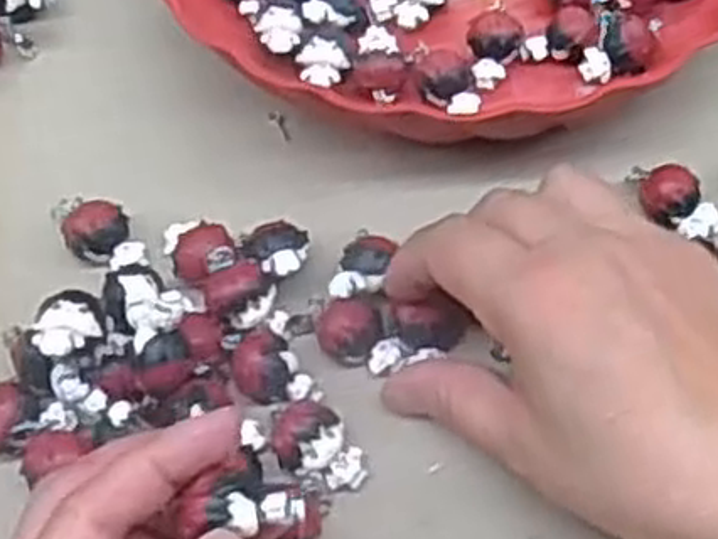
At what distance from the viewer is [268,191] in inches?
15.75

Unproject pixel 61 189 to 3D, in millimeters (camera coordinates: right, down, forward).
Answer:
(-101, -28, 403)

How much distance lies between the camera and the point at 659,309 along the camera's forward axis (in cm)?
29.0

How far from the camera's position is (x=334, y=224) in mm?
390

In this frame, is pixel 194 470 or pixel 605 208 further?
pixel 605 208

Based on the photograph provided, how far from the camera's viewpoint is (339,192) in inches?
15.70

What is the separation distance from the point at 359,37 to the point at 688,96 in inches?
4.89

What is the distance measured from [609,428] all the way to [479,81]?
0.551 feet

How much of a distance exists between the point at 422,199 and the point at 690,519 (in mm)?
155

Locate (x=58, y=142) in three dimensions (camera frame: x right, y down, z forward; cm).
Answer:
(-10.6, -4.6, 41.4)

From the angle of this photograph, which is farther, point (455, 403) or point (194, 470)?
point (455, 403)

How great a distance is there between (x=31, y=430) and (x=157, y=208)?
8.6 centimetres

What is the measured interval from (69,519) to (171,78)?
0.199 meters

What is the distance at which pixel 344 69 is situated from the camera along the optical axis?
407 mm

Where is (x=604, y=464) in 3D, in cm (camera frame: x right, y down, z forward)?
(6.1, 4.8, 28.2)

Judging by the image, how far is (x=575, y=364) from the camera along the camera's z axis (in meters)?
0.284

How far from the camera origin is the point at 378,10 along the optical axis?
0.427 meters

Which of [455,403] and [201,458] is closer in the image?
[201,458]

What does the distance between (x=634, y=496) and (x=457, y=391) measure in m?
0.066

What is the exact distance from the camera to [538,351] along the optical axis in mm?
287

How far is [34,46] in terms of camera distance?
1.443 ft
